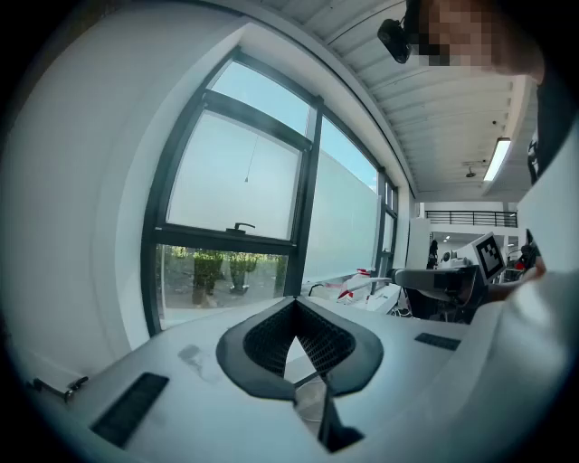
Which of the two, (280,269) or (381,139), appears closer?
(280,269)

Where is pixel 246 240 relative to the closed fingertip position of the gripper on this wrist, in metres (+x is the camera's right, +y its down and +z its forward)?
(-0.282, 0.010, 0.682)

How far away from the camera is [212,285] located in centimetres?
77.7

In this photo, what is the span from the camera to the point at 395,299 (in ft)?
7.19

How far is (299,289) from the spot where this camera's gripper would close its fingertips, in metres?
0.97

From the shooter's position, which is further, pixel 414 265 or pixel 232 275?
pixel 414 265

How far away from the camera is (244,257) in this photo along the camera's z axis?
0.90 metres

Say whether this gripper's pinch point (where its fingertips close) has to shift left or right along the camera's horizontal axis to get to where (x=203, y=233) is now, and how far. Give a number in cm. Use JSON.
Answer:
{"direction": "left", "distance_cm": 48.0}

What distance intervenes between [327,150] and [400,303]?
3122mm

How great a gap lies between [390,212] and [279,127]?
249.1 centimetres

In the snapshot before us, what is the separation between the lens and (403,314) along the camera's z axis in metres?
1.52

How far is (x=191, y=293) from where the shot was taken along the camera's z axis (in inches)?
27.45

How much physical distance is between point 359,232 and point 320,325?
1856 millimetres

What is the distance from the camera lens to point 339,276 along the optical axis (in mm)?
1480

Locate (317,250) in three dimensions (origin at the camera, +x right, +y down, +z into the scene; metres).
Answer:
(0.239, 0.183, 1.250)

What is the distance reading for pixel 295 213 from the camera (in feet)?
3.29

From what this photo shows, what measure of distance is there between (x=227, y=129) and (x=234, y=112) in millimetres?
123

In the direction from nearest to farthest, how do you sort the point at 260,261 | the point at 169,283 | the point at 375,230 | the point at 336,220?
the point at 169,283
the point at 260,261
the point at 336,220
the point at 375,230

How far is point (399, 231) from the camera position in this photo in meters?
2.54

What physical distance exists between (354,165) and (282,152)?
1.14 m

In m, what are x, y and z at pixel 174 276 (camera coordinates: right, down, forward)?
(-0.697, 0.271, 0.635)

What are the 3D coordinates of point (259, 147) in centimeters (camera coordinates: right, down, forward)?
(-22.9, -57.3, 84.6)

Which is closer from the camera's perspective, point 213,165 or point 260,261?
point 213,165

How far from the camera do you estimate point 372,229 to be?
6.401 feet

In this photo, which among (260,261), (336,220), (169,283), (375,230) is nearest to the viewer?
(169,283)

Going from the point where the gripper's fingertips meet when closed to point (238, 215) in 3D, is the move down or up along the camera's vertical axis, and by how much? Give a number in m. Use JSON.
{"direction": "up", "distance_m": 0.144}

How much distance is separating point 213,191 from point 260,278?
685mm
